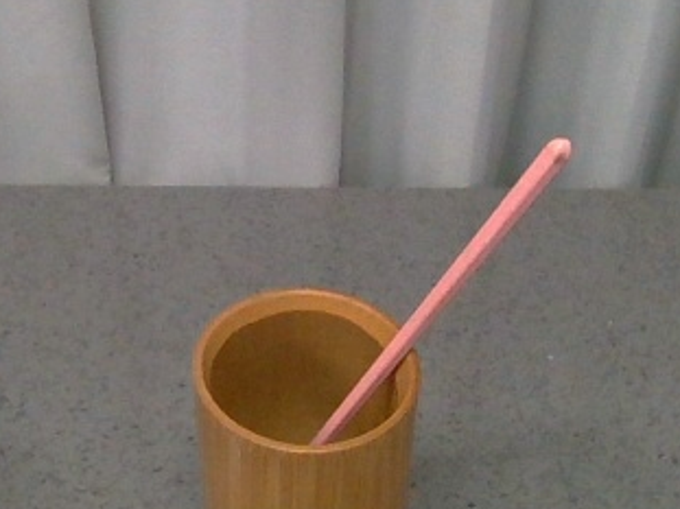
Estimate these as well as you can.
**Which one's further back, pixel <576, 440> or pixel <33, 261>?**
pixel <33, 261>

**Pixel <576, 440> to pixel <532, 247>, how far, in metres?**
0.165

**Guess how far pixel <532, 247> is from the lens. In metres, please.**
0.599

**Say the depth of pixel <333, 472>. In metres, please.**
0.289

